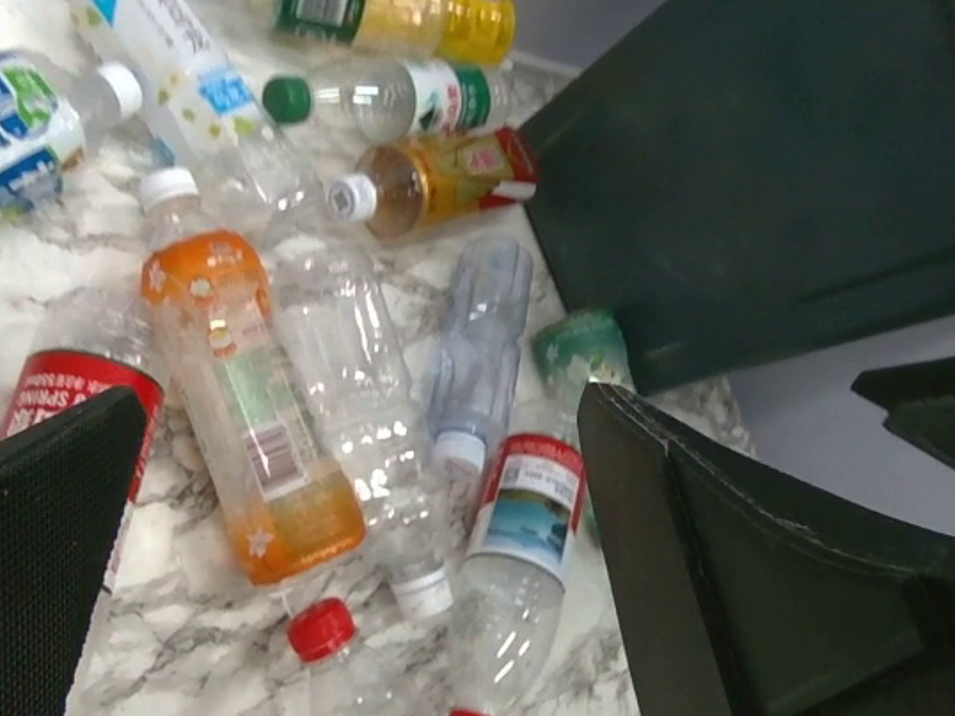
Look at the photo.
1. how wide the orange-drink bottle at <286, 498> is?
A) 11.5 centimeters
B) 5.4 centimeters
B
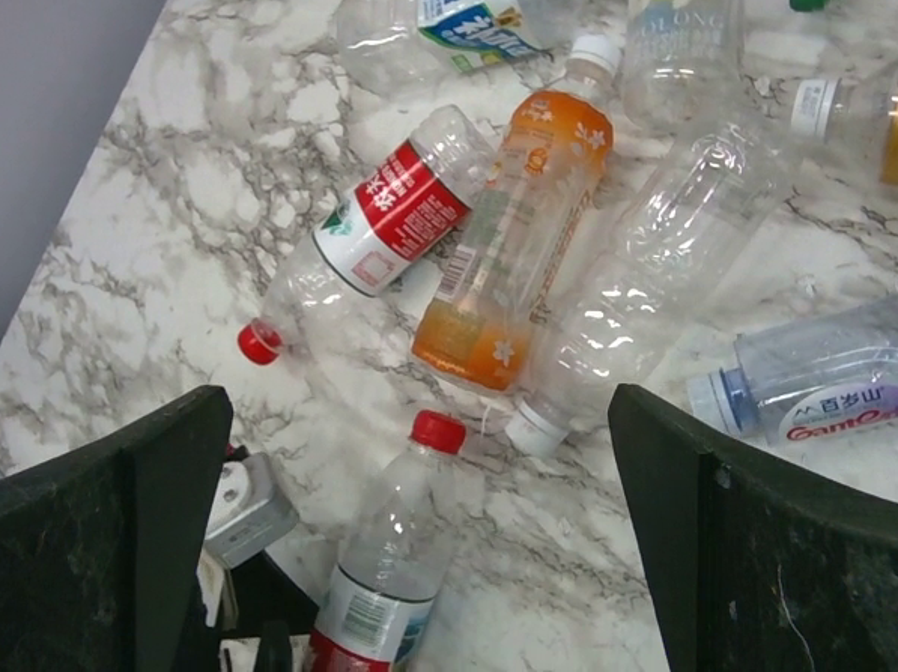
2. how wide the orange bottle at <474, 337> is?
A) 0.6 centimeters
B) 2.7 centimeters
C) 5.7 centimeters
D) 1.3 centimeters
C
